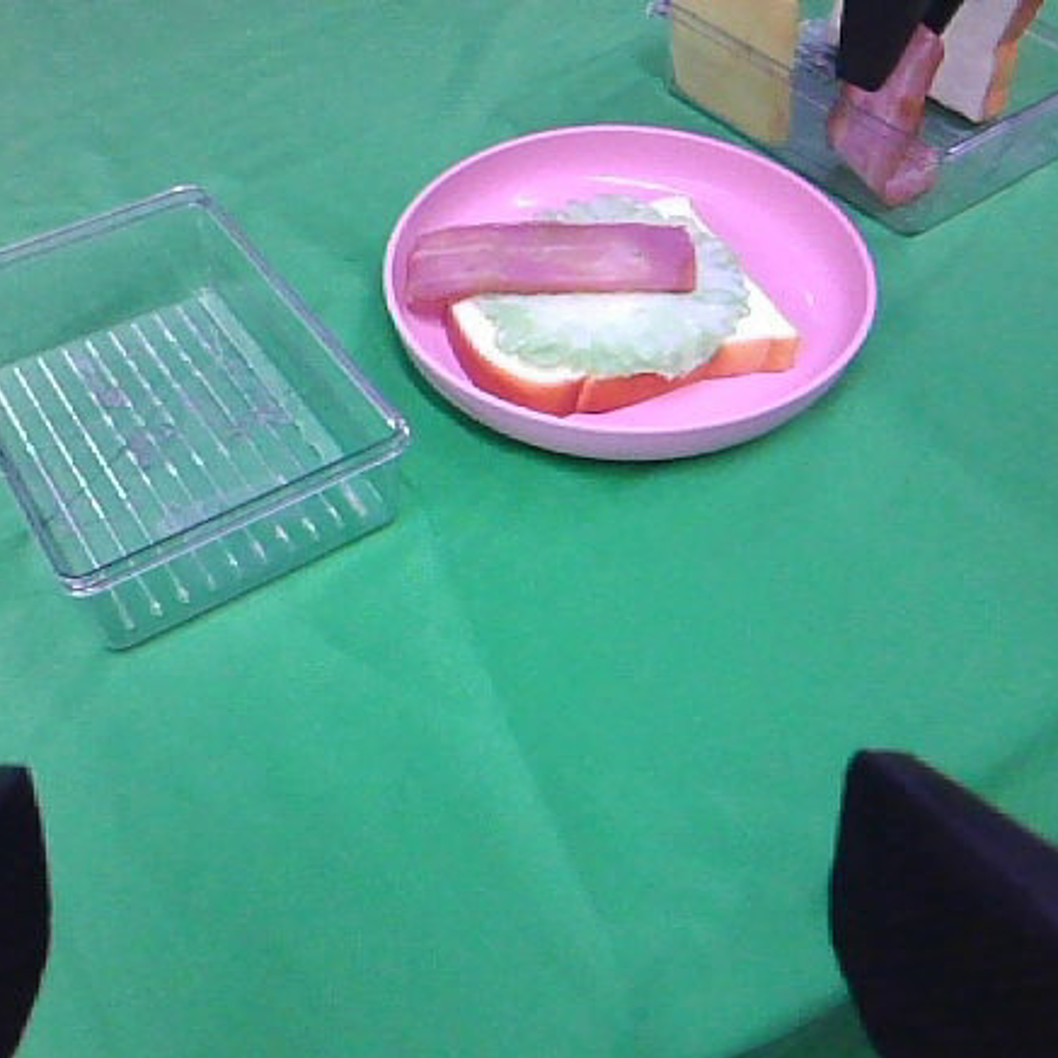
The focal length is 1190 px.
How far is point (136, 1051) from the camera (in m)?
0.34
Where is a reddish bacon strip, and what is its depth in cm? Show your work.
Location: (497, 255)
Edge pixels: (408, 269), (693, 250)
Size in the image = sqrt((693 - 408)^2 + (269 - 250)^2) = 286 px
Actual size ≈ 12.5 cm
Depth = focal length * actual size / size in the image = 1190 * 12.5 / 286 = 52.0 cm
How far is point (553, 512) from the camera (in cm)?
47.0
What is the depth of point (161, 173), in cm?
63.0
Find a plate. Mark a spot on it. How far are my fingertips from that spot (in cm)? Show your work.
Where the fingertips would meet: at (434, 842), depth ≈ 12.1 cm
Plate: at (797, 243), depth ≈ 55.0 cm
Forward = object depth - fingertip depth = 55.0 - 12.1 = 42.9 cm
Right of the fingertips ≈ 16.6 cm
Down from the fingertips ≈ -16.2 cm
Distance = sqrt(forward^2 + right^2 + down^2) = sqrt(42.9^2 + 16.6^2 + (-16.2)^2) = 48.8 cm
